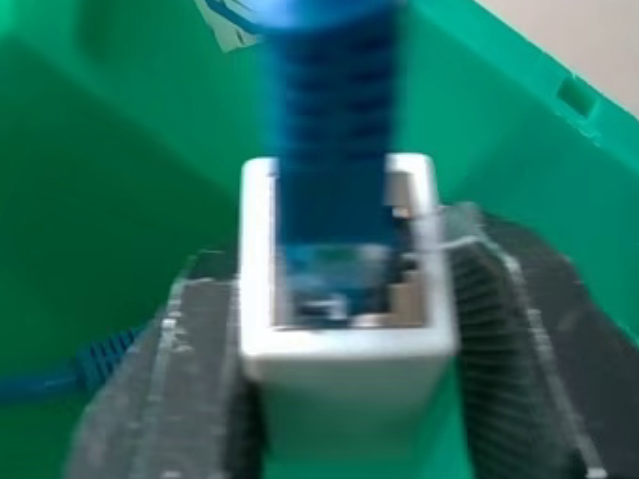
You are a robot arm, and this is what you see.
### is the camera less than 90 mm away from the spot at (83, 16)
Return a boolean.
false

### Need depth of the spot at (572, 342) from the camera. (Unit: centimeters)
6.8 cm

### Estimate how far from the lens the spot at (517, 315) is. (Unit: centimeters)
7.1 cm

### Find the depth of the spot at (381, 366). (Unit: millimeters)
73 mm

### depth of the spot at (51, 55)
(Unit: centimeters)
19.1 cm

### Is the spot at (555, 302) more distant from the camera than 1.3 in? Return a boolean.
true

